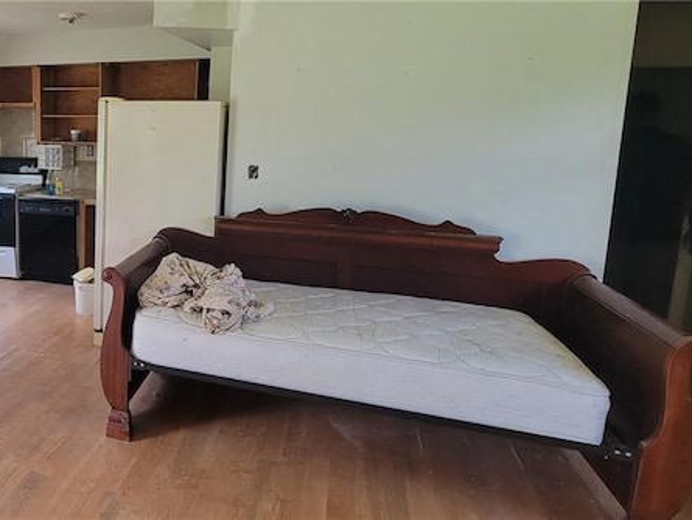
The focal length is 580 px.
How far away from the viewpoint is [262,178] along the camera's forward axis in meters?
3.32

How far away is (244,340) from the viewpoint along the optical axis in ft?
7.78

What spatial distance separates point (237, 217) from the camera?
3.26m

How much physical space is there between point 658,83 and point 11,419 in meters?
4.42

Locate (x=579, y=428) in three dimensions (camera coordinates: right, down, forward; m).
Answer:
(0.83, 0.60, 2.18)

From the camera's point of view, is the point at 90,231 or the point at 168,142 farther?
the point at 90,231

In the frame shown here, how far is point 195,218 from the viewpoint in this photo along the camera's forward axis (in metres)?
3.34

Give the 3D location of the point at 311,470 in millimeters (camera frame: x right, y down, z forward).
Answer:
(-144, 867, 2403)

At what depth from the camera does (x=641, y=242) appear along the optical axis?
4377 mm

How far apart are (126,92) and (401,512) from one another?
412cm

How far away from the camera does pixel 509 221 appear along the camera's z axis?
3.18m

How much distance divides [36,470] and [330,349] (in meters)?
1.25

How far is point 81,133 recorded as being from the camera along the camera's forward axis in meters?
5.00

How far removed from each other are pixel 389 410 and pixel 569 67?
1944 millimetres

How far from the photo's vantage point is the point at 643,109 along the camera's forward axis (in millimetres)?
4247

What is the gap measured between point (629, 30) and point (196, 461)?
285cm

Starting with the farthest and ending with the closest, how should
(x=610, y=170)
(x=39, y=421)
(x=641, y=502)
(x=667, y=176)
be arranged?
(x=667, y=176) > (x=610, y=170) > (x=39, y=421) > (x=641, y=502)

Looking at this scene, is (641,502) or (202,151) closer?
(641,502)

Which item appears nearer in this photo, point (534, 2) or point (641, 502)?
point (641, 502)

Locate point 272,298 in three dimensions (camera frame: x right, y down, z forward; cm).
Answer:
(-36, 19, 282)

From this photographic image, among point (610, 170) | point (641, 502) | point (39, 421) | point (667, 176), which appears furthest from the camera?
point (667, 176)

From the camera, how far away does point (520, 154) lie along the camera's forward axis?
313 centimetres

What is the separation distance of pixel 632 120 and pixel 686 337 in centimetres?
271
